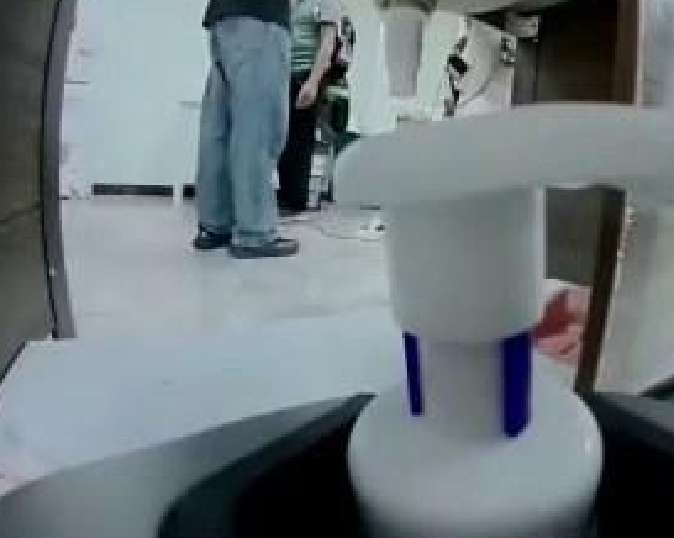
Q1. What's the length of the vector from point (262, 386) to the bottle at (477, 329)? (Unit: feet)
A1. 0.9

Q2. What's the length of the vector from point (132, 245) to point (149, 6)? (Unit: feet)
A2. 8.2

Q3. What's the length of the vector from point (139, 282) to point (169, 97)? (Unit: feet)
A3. 8.3

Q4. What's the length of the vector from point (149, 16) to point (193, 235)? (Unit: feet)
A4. 7.7

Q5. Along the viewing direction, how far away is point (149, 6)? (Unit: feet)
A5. 9.1

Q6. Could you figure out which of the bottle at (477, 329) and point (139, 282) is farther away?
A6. point (139, 282)

